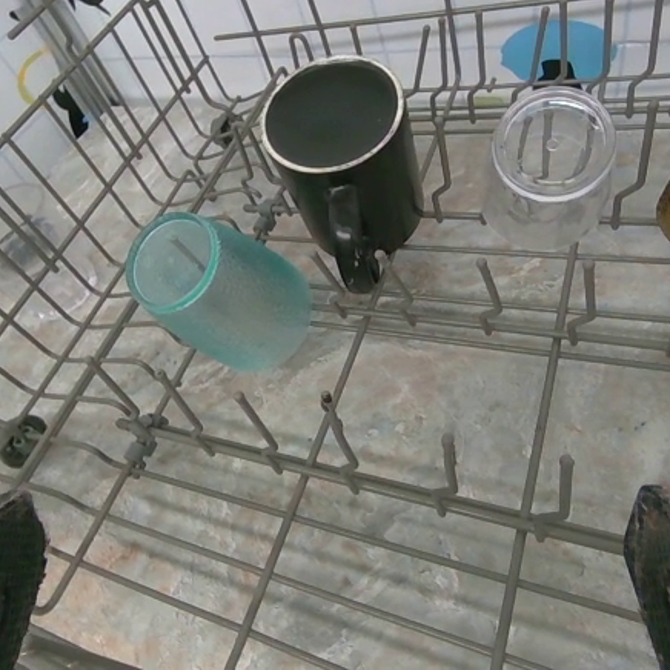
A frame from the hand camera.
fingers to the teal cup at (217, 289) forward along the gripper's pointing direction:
198 millimeters
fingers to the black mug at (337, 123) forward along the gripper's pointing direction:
260 millimeters
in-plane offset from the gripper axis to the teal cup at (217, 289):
left: 55 millimeters, down: 51 millimeters
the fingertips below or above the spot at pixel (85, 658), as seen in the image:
above
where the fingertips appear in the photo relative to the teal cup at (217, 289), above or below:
below
